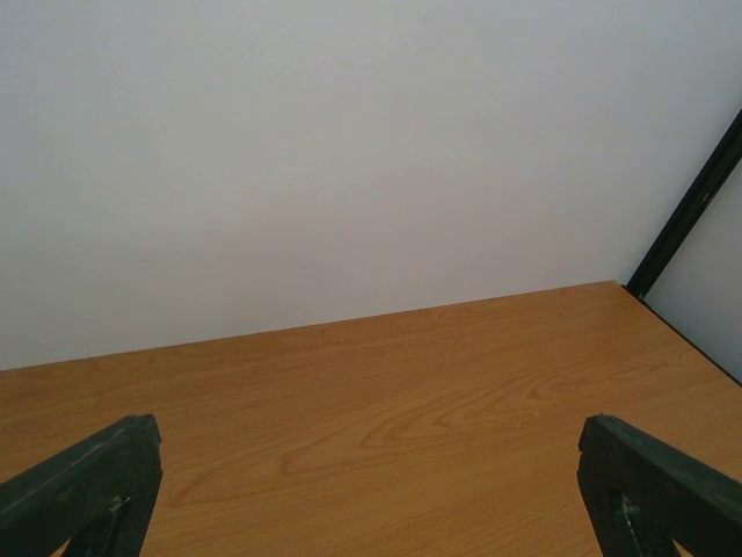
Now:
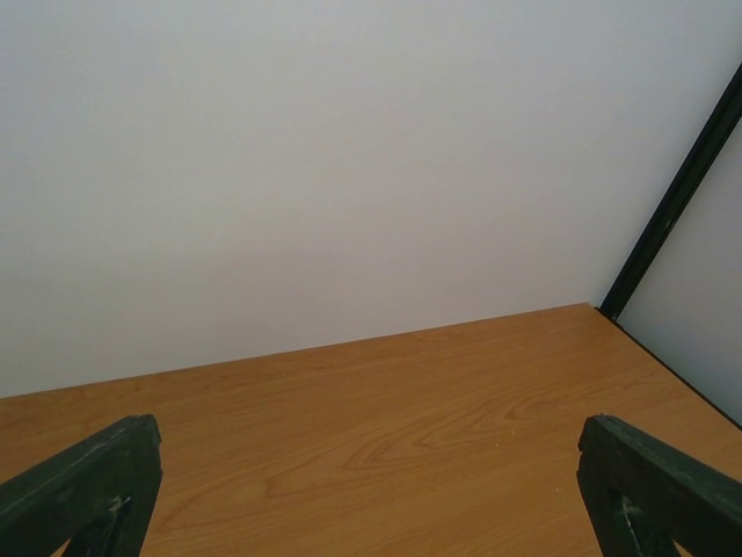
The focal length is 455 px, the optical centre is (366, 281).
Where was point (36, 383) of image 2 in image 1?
[49, 354]
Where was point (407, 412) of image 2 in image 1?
[426, 390]
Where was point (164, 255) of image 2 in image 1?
[176, 224]
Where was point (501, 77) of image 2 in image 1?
[536, 33]
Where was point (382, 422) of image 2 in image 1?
[400, 400]
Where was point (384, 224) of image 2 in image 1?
[405, 194]
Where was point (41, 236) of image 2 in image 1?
[48, 202]
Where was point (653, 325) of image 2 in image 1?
[683, 305]
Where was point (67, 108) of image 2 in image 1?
[71, 63]
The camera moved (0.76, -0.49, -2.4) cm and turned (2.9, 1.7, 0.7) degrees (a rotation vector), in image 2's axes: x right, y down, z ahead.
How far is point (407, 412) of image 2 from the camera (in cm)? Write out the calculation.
In image 1: (426, 390)
Lens distortion: small
Without the rotation = (426, 390) rotated by (-2.9, -1.7, -0.7) degrees = (415, 414)
Parallax in x = 415 − 407 = 8 px, too small to triangulate
Estimated depth ≈ 60.1 cm
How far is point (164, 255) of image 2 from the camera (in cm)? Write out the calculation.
In image 1: (176, 224)
Lens distortion: small
Without the rotation = (176, 224) rotated by (-2.9, -1.7, -0.7) degrees = (160, 249)
Parallax in y = 249 − 255 = -6 px, too small to triangulate
Estimated depth ≈ 49.2 cm
